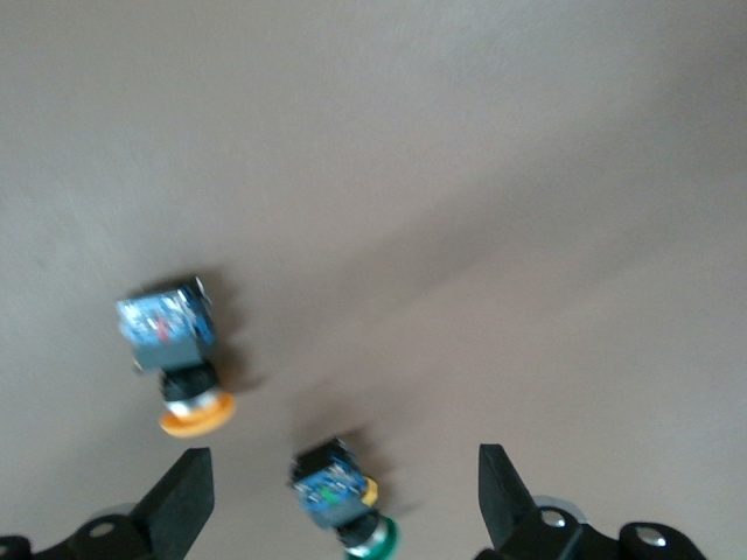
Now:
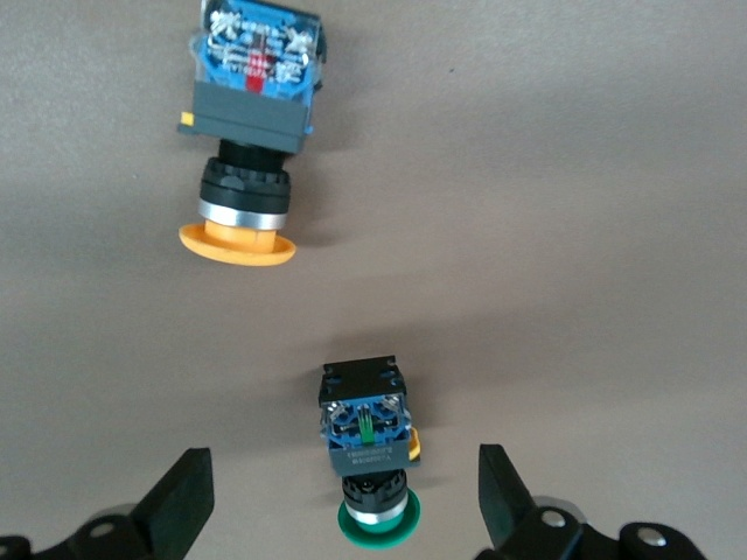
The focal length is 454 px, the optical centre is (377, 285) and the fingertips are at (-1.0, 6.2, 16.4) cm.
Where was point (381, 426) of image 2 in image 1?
[335, 489]
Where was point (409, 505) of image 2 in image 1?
[389, 532]
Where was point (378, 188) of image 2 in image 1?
[274, 339]
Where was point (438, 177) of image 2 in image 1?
[309, 319]
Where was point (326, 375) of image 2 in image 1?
[295, 465]
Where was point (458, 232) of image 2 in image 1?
[340, 345]
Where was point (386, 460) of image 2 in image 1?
[351, 511]
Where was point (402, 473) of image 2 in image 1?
[371, 513]
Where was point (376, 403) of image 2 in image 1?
[323, 476]
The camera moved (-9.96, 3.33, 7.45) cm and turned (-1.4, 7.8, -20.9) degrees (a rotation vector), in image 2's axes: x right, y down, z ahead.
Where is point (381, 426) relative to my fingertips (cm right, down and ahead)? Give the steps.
In image 1: (335, 489)
Lens distortion: small
Corrected for the turn = (335, 489) rotated by (1.4, -7.8, 20.9) degrees = (203, 442)
Shift in x = 203 - 381 = -178 px
Pixels from centre = 203 - 377 = -174 px
Depth = (focal length * move right - pixels from centre * move ahead) / shift = (454 * (-9.96) - (-174) * 7.45) / (-178) = (-4521.84 - (-1296.3)) / (-178) = -3225.54 / (-178) = 18.1 cm
Right of the camera = (x - centre x) * depth / focal length = (381 - 377) * 18.1 / 454 = 0.2 cm
Down from the camera = (y - centre y) * depth / focal length = (426 - 285) * 18.1 / 454 = 5.6 cm
Offset = (right, down, depth) - fingertips = (0.2, 5.6, 18.1) - (-1.0, 6.2, 16.4) = (1.2, -0.6, 1.7) cm
Is that point where the fingertips would close? no
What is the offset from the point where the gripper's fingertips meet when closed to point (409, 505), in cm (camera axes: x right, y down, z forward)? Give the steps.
In image 1: (389, 532)
Lens distortion: small
Corrected for the turn = (389, 532) rotated by (1.4, -7.8, 20.9) degrees = (241, 499)
Shift in x = 241 - 409 = -168 px
Pixels from centre = 241 - 377 = -136 px
Depth = (focal length * move right - pixels from centre * move ahead) / shift = (454 * (-9.96) - (-136) * 7.45) / (-168) = (-4521.84 - (-1013.2)) / (-168) = -3508.64 / (-168) = 20.9 cm
Right of the camera ≈ 1.5 cm
Down from the camera ≈ 10.3 cm
Offset = (right, down, depth) - fingertips = (1.5, 10.3, 20.9) - (-1.0, 6.2, 16.4) = (2.5, 4.1, 4.5) cm
Is that point where the fingertips would close? no
